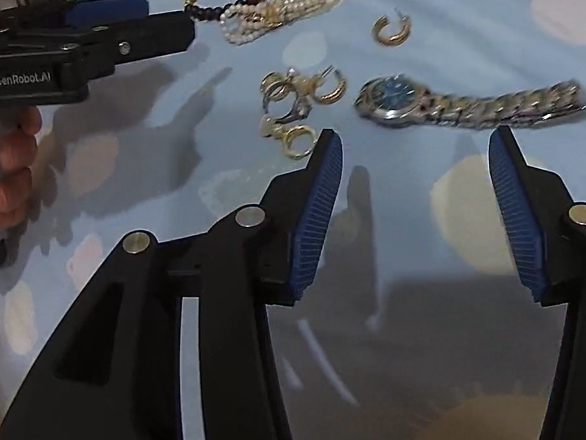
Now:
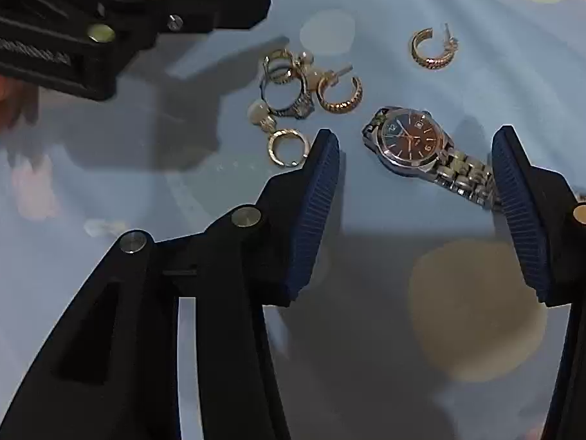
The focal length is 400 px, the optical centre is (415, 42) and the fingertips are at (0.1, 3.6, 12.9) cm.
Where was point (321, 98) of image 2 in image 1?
[314, 96]
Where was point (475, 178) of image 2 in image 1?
[458, 108]
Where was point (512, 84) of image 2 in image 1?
[464, 32]
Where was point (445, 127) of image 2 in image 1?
[420, 79]
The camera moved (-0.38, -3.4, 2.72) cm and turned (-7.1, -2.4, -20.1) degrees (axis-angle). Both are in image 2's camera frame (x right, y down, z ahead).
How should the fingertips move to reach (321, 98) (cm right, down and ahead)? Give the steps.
Match in image 1: (314, 96)
Lens distortion: small
With the camera's turn undone = (314, 96) rotated by (7.1, 2.4, 20.1) degrees = (328, 12)
Shift in y = 12 - 98 = -86 px
Pixels from centre = 12 - 42 = -30 px
Depth = (focal length × move down - pixels from centre × move ahead) / shift = (400 × (-3.4) - (-30) × 2.72) / (-86) = (-1360 - (-81.6)) / (-86) = -1278.4 / (-86) = 14.9 cm
Right of the camera = (x - centre x) × depth / focal length = (321 - 415) × 14.9 / 400 = -3.5 cm
Down from the camera = (y - centre y) × depth / focal length = (98 - 42) × 14.9 / 400 = 2.1 cm
From the fingertips = (right, down, depth) - fingertips = (-3.5, 2.1, 14.9) - (0.1, 3.6, 12.9) = (-3.6, -1.5, 2.0) cm
Between the fingers? no
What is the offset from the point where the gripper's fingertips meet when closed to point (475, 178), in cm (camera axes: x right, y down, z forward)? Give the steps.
Match in image 1: (458, 108)
Lens distortion: small
With the camera's turn undone = (458, 108) rotated by (7.1, 2.4, 20.1) degrees = (457, 72)
Shift in y = 72 - 178 = -106 px
Pixels from centre = 72 - 42 = 30 px
Depth = (focal length × move down - pixels from centre × move ahead) / shift = (400 × (-3.4) - 30 × 2.72) / (-106) = (-1360 - 81.6) / (-106) = -1441.6 / (-106) = 13.6 cm
Right of the camera ≈ 2.2 cm
Down from the camera ≈ 4.9 cm
From the fingertips = (right, down, depth) - fingertips = (2.2, 4.9, 13.6) - (0.1, 3.6, 12.9) = (2.1, 1.3, 0.7) cm
Between the fingers? maybe
